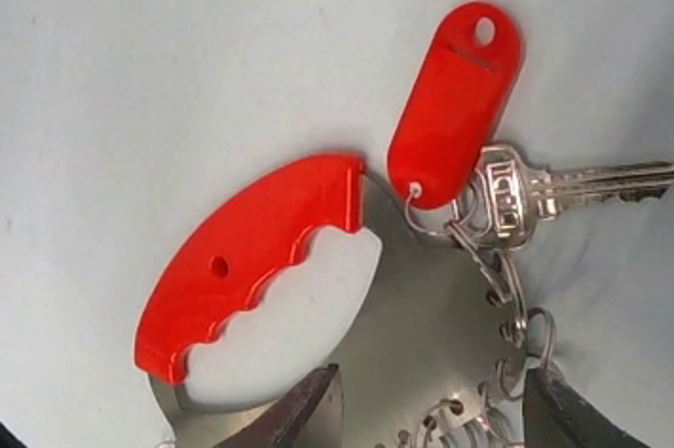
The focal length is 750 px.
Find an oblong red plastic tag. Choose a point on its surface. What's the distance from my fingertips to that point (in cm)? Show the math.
Where the fingertips would meet: pixel (431, 384), depth ≈ 14.9 cm
Oblong red plastic tag: pixel (473, 59), depth ≈ 16.5 cm
Forward = object depth − fingertip depth = 16.5 − 14.9 = 1.6 cm
Right of the fingertips ≈ 0.9 cm
Down from the fingertips ≈ -7.0 cm
Straight-line distance = √(forward² + right² + down²) = √(1.6² + 0.9² + (-7.0)²) = 7.2 cm
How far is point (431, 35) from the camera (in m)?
0.172
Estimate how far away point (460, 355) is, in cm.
19.1
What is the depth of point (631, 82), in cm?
15.3
